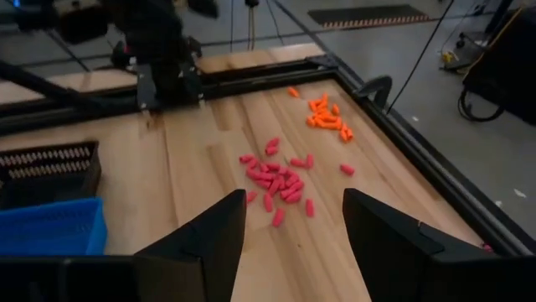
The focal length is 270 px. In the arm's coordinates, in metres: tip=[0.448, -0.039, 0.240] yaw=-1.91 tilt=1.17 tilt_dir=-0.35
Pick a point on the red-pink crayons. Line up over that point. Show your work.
Red-pink crayons: at (275, 178)
Spot straight below the gripper: below the picture
Offset right in the picture ~ 0.003 m
Offset up in the picture ~ 0.208 m
Picture right, in the arm's axes = (cos(yaw), sin(yaw)) = (cos(-1.91), sin(-1.91)) = (-0.333, -0.943)
Picture up, in the arm's axes = (-sin(yaw), cos(yaw)) = (0.943, -0.333)
Move = offset right * picture right + offset up * picture up = 0.003 * (-0.333, -0.943) + 0.208 * (0.943, -0.333) = (0.195, -0.072) m
Target = tip + move = (0.448, -0.039) + (0.195, -0.072) = (0.643, -0.111) m
Distance to move = sqrt(0.195**2 + (-0.072)**2) = 0.208 m
Lined up before the move (within 0.02 m)? 0.208 >= 0.02, so no
